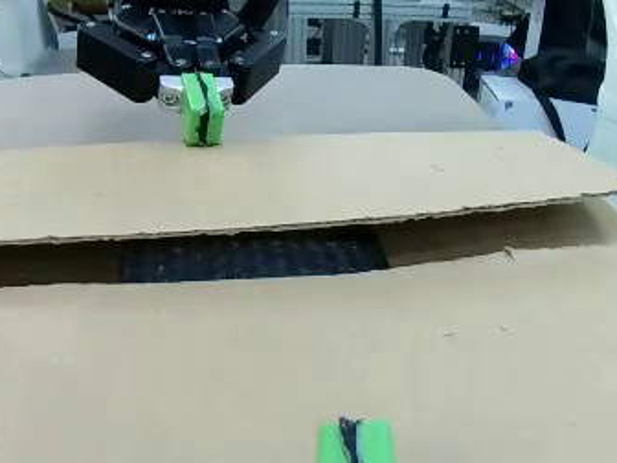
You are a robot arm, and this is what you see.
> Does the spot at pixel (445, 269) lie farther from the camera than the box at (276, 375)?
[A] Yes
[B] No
[A] Yes
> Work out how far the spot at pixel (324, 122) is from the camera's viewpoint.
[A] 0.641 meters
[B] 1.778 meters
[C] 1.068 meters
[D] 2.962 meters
[A] 0.641 meters
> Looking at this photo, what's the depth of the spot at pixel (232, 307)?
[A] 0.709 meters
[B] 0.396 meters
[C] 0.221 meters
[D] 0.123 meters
[C] 0.221 meters
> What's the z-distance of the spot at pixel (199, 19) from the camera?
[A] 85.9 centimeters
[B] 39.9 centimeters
[B] 39.9 centimeters
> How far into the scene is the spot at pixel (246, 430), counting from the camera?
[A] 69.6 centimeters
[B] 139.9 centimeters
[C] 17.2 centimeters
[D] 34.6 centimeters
[C] 17.2 centimeters
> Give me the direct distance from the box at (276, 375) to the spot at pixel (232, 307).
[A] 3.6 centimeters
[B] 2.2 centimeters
[A] 3.6 centimeters
